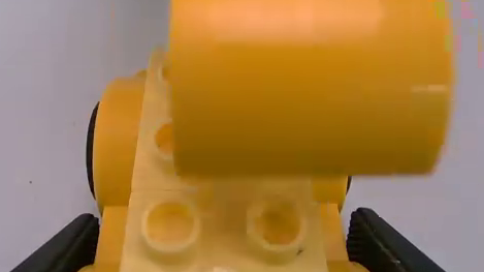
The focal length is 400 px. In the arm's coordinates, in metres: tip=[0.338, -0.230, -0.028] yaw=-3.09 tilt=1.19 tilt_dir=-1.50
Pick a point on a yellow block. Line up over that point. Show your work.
Yellow block: at (307, 65)
Where the gripper would land: (224, 235)
Gap right in the picture ~ 0.012 m
Gap up in the picture ~ -0.006 m (as if seen from straight overhead; perspective puts the point's pixel above the landing spot)
Picture right, in the arm's axes = (cos(yaw), sin(yaw)) = (cos(-3.09), sin(-3.09)) = (-0.999, -0.052)
Picture up, in the arm's axes = (-sin(yaw), cos(yaw)) = (0.052, -0.999)
Move = gap right * picture right + gap up * picture up = 0.012 * (-0.999, -0.052) + (-0.006) * (0.052, -0.999) = (-0.012, 0.005) m
Target = tip + move = (0.338, -0.230) + (-0.012, 0.005) = (0.326, -0.225) m
Distance to move = sqrt((-0.012)**2 + 0.005**2) = 0.013 m
Lined up already (within 0.02 m)? 0.013 < 0.02, so yes
